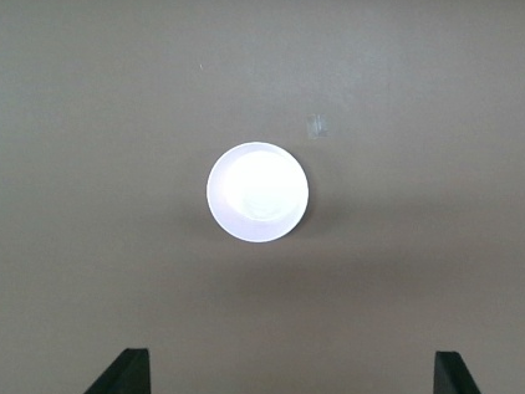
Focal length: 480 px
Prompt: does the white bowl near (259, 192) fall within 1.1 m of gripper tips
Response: Yes.

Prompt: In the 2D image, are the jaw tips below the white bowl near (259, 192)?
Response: Yes.

